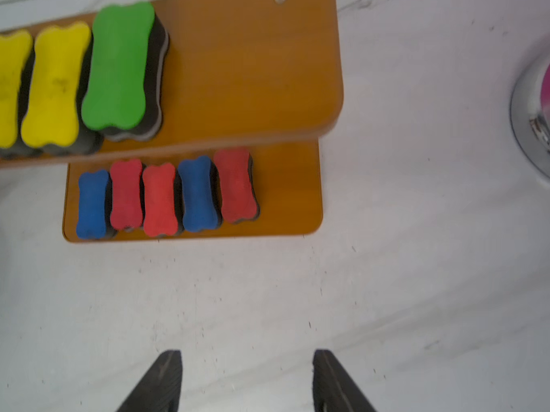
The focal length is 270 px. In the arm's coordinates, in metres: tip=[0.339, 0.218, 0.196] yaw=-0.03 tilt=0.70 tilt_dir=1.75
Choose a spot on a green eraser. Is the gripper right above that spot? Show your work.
Green eraser: pixel (120, 107)
Spot straight below the gripper: (278, 307)
Offset right in the picture ≈ -0.073 m
Offset up in the picture ≈ 0.111 m
Picture right, in the arm's axes = (cos(yaw), sin(yaw)) = (cos(-0.03), sin(-0.03)) = (1.000, -0.030)
Picture up, in the arm's axes = (-sin(yaw), cos(yaw)) = (0.030, 1.000)
Move = offset right * picture right + offset up * picture up = -0.073 * (1.000, -0.030) + 0.111 * (0.030, 1.000) = (-0.070, 0.113) m
Goal = tip + move = (0.339, 0.218) + (-0.070, 0.113) = (0.269, 0.331) m
Distance to move = sqrt((-0.070)^2 + 0.113^2) = 0.133 m
Lined up (within 0.02 m)? 0.133 >= 0.02, so no
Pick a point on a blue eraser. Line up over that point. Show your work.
Blue eraser: pixel (195, 171)
Spot straight below the gripper: (278, 307)
Offset right in the picture ≈ -0.080 m
Offset up in the picture ≈ 0.125 m
Picture right, in the arm's axes = (cos(yaw), sin(yaw)) = (cos(-0.03), sin(-0.03)) = (1.000, -0.030)
Picture up, in the arm's axes = (-sin(yaw), cos(yaw)) = (0.030, 1.000)
Move = offset right * picture right + offset up * picture up = -0.080 * (1.000, -0.030) + 0.125 * (0.030, 1.000) = (-0.076, 0.127) m
Goal = tip + move = (0.339, 0.218) + (-0.076, 0.127) = (0.263, 0.345) m
Distance to move = sqrt((-0.076)^2 + 0.127^2) = 0.148 m
Lined up already (within 0.02 m)? 0.148 >= 0.02, so no
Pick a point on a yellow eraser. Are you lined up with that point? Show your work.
Yellow eraser: pixel (4, 53)
Spot straight below the gripper: (278, 307)
Offset right in the picture ≈ -0.160 m
Offset up in the picture ≈ 0.155 m
Picture right, in the arm's axes = (cos(yaw), sin(yaw)) = (cos(-0.03), sin(-0.03)) = (1.000, -0.030)
Picture up, in the arm's axes = (-sin(yaw), cos(yaw)) = (0.030, 1.000)
Move = offset right * picture right + offset up * picture up = -0.160 * (1.000, -0.030) + 0.155 * (0.030, 1.000) = (-0.155, 0.160) m
Goal = tip + move = (0.339, 0.218) + (-0.155, 0.160) = (0.184, 0.378) m
Distance to move = sqrt((-0.155)^2 + 0.160^2) = 0.223 m
Lined up (within 0.02 m)? 0.223 >= 0.02, so no
